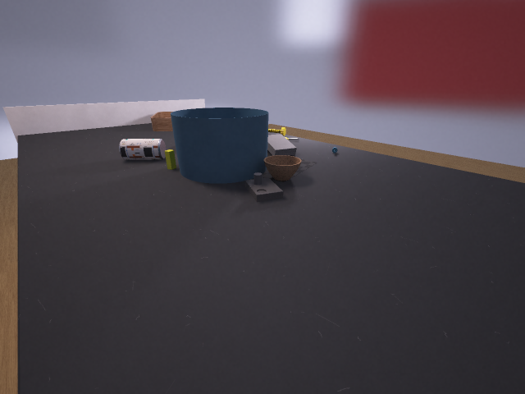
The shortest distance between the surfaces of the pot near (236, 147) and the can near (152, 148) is 3.4 inches.
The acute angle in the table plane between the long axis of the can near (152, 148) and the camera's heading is 86 degrees.
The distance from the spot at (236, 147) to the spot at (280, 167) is 4.5 inches.
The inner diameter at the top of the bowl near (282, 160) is 3.5 inches.
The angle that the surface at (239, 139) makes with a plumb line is 1 degree.
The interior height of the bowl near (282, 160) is 1.6 inches.
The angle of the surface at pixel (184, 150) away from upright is 2 degrees.
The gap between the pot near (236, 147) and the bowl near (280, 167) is 0.3 inches.
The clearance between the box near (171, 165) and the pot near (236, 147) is 0.5 inches.
